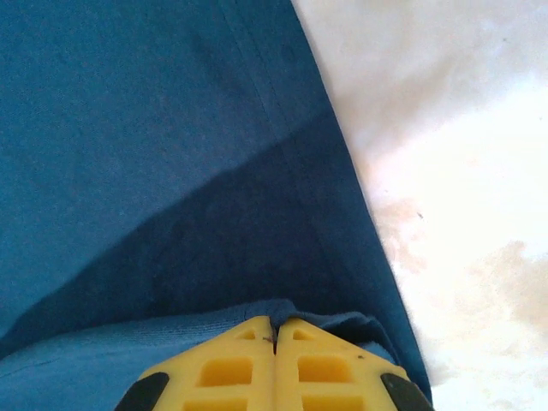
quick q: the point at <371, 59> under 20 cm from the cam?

yes

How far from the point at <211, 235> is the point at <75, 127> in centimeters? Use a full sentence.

The segment joining the point at <75, 127> and the point at <211, 235> has a length of 8.1 cm.

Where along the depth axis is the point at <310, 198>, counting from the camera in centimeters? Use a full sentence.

Along the camera's viewing axis, the point at <310, 198> is 14.4 cm out.

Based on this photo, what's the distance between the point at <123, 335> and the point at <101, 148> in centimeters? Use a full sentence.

A straight line from the point at <123, 335> to the point at <101, 148> would be 9.7 cm long.

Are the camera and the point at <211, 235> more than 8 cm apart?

yes

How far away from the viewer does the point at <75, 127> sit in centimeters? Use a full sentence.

The picture puts the point at <75, 127> at a depth of 15.7 cm.

